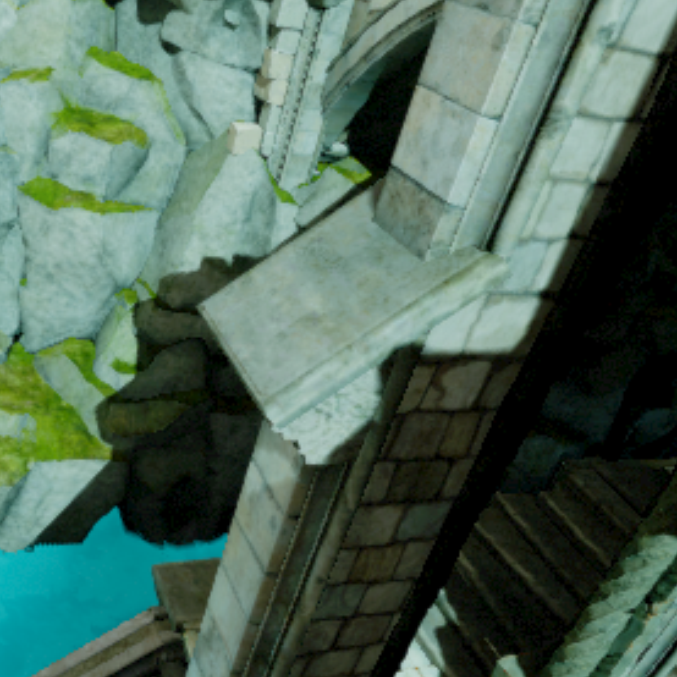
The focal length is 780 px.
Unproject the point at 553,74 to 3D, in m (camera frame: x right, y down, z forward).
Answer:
(0.75, -0.97, 3.17)

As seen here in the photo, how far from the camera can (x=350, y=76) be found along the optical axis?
12894mm

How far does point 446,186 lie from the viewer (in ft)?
11.3

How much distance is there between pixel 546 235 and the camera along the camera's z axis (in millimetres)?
3556

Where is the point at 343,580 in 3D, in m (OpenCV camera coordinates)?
(0.00, 1.32, 4.32)

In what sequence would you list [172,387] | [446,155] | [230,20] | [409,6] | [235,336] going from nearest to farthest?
[446,155], [235,336], [409,6], [230,20], [172,387]

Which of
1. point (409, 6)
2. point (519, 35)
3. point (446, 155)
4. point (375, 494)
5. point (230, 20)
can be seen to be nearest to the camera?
point (519, 35)

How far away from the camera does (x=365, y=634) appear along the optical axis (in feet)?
15.4

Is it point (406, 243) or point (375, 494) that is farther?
point (375, 494)

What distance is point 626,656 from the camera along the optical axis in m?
7.20

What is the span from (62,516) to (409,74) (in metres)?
9.95

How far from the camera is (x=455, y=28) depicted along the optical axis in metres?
3.39

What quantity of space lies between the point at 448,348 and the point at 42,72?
1254cm

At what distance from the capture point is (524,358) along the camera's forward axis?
3953 mm

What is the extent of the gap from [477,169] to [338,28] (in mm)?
10535

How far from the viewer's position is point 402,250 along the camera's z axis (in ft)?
12.0

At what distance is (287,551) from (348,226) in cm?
173

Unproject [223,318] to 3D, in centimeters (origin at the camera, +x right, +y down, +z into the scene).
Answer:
(-57, -9, 379)

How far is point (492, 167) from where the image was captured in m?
3.38

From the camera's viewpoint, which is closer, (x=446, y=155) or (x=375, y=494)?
(x=446, y=155)

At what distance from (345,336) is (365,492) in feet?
3.17

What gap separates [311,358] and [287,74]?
35.6 feet

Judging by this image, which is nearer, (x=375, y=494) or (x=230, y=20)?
(x=375, y=494)
